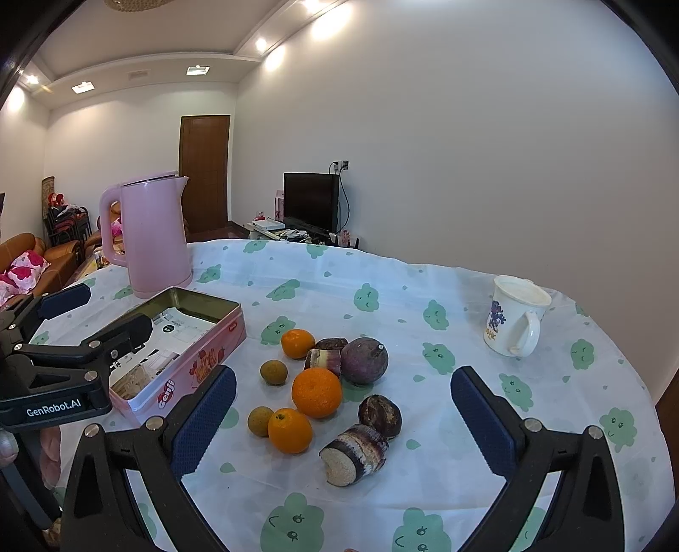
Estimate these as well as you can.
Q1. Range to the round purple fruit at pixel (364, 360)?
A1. 25.5cm

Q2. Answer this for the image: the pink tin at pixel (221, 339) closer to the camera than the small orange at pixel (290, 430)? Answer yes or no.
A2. no

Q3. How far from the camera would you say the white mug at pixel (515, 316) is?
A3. 29.8cm

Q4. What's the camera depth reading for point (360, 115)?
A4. 157.2cm

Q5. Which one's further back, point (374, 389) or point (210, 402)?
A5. point (374, 389)

